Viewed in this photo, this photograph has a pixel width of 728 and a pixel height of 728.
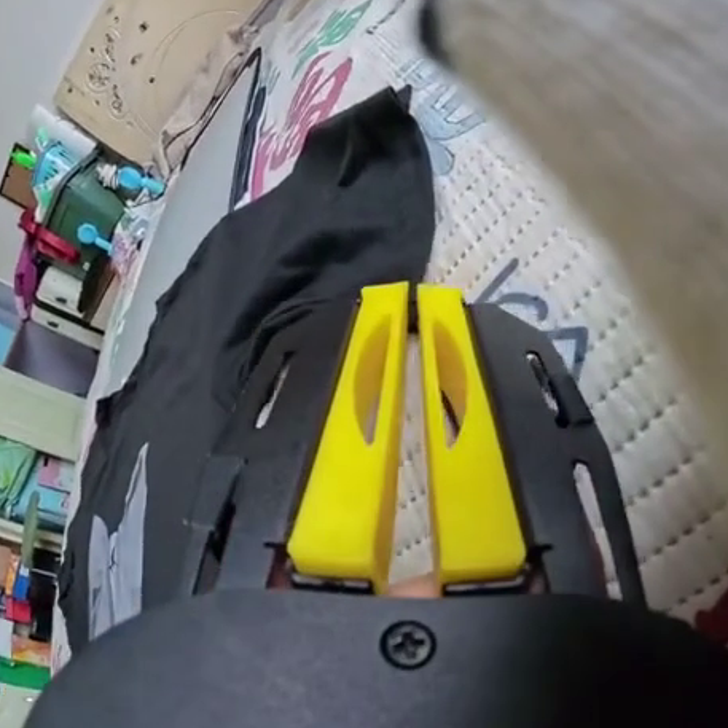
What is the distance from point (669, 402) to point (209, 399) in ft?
1.15

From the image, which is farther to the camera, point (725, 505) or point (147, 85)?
point (147, 85)

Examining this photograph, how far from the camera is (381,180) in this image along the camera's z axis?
0.32m

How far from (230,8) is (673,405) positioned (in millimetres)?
2604

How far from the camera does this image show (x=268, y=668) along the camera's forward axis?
4.8 cm

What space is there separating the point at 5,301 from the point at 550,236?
405.4 cm

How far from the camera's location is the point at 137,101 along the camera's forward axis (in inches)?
82.22

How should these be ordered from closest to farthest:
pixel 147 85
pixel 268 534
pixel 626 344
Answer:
pixel 268 534, pixel 626 344, pixel 147 85

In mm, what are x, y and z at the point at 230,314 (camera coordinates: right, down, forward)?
(-126, -44, 413)

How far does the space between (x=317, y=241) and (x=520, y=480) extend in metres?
0.29

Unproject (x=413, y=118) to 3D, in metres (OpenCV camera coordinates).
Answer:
(0.034, -0.181, 0.301)

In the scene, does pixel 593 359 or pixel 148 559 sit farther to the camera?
pixel 148 559

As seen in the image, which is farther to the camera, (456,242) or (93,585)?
(93,585)

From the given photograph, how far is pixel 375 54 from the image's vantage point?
459 mm

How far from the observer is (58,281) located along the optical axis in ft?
8.12

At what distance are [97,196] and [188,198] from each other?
67.13 inches

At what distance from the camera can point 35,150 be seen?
2135 mm

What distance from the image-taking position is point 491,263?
0.721ft

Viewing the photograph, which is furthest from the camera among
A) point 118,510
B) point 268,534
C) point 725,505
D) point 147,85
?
point 147,85

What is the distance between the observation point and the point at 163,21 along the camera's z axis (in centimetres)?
181.3

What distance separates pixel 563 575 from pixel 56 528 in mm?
3716

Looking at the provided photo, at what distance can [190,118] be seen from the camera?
1.80 metres

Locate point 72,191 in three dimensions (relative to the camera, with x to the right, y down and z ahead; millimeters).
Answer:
(-1647, -888, 2107)
